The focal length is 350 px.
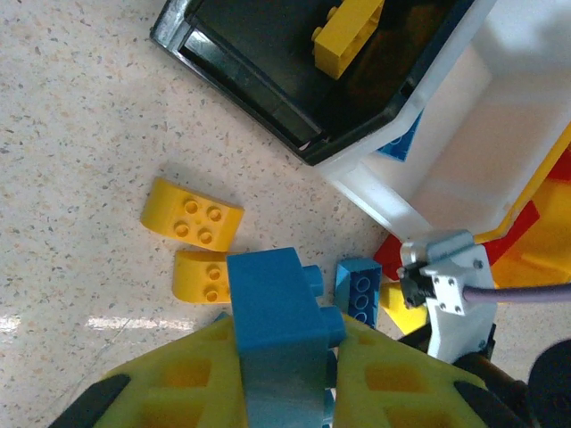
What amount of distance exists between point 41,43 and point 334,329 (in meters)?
0.21

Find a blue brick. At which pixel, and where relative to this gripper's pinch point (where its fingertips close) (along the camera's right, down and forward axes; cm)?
[278,308], offset (-0.3, -1.3, -1.3)

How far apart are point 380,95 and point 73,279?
0.22 metres

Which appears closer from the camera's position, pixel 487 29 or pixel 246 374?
pixel 246 374

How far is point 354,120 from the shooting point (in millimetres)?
204

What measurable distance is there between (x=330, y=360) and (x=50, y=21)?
0.22m

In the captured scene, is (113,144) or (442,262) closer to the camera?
(442,262)

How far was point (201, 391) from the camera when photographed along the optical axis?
2.31 inches

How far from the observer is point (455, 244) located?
195 millimetres

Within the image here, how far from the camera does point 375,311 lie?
0.961 ft

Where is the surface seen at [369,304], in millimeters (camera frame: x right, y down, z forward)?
(71, 77, 293)

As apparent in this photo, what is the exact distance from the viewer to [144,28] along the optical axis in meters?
0.20

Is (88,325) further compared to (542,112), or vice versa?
(542,112)

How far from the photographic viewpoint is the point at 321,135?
209 mm

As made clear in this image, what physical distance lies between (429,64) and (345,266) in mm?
160

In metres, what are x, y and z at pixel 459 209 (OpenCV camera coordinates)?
(0.134, -0.003, 0.266)

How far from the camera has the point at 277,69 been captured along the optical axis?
9.09 inches

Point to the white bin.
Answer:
[464,152]

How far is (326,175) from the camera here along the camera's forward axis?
0.23 meters

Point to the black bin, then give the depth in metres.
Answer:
(241, 80), 0.188 metres
